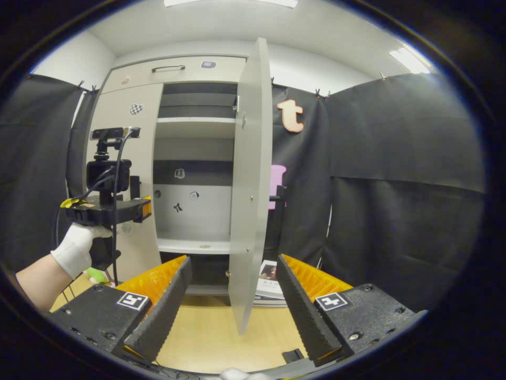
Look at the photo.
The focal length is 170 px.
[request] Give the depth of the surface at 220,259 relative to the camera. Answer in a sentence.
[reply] In this image, the depth of the surface at 220,259 is roughly 77.7 cm.
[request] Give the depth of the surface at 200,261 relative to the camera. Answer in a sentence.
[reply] In this image, the depth of the surface at 200,261 is roughly 75.5 cm.
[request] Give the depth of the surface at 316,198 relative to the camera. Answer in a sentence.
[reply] In this image, the depth of the surface at 316,198 is roughly 116.7 cm.
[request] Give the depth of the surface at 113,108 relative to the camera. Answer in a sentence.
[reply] In this image, the depth of the surface at 113,108 is roughly 33.5 cm.
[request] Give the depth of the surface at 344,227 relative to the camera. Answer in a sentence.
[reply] In this image, the depth of the surface at 344,227 is roughly 107.3 cm.
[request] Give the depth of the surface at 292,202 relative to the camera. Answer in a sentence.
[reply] In this image, the depth of the surface at 292,202 is roughly 113.2 cm.
